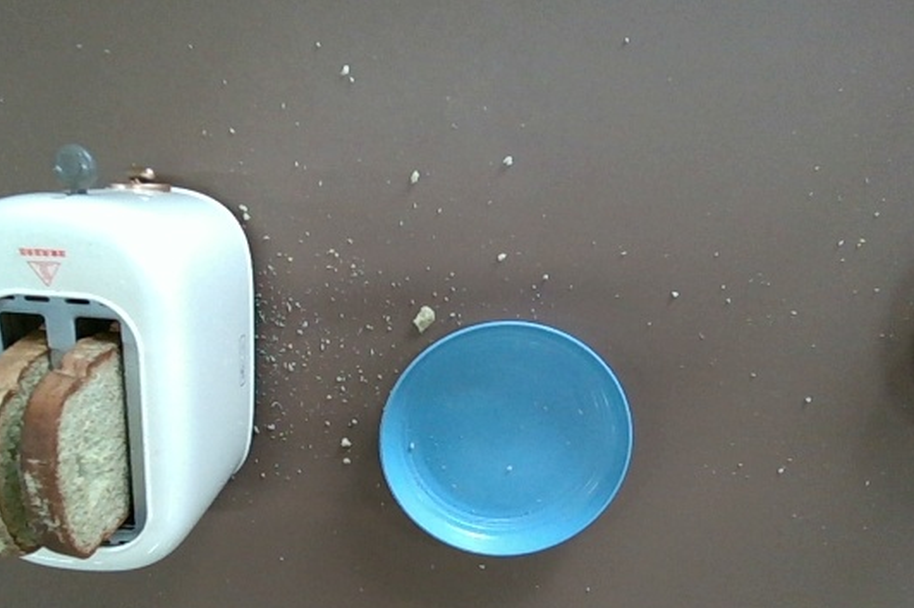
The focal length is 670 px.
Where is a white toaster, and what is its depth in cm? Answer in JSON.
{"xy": [141, 256], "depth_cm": 34.5}
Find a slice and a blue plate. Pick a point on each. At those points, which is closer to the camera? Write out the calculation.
Slice: pixel (73, 423), depth ≈ 32.4 cm
Blue plate: pixel (509, 423), depth ≈ 53.3 cm
Depths: 32.4 < 53.3
Closer to the camera: slice
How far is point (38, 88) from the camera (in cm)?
46.5
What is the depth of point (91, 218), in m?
0.341
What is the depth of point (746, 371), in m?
0.525
